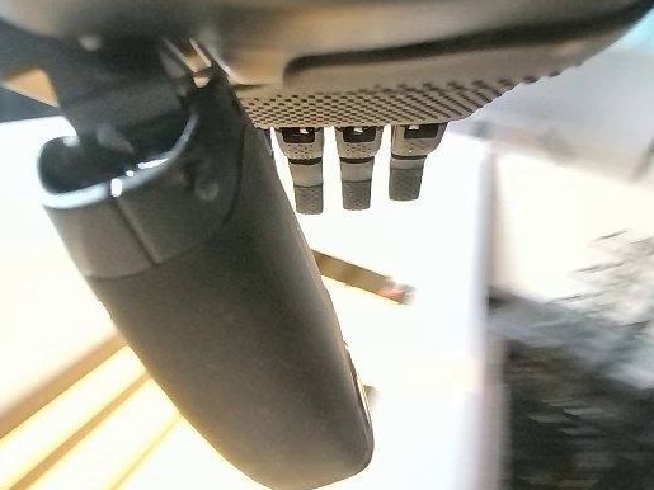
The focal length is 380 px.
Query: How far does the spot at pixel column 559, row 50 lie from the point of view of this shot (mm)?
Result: Roughly 50 mm from the viewpoint.
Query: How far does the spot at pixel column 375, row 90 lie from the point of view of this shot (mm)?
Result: Roughly 64 mm from the viewpoint.
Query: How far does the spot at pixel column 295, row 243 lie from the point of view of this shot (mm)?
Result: Roughly 64 mm from the viewpoint.
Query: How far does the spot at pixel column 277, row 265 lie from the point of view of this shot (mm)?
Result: Roughly 60 mm from the viewpoint.
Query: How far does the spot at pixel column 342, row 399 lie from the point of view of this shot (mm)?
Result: Roughly 77 mm from the viewpoint.
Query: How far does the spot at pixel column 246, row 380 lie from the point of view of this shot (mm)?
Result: Roughly 65 mm from the viewpoint.
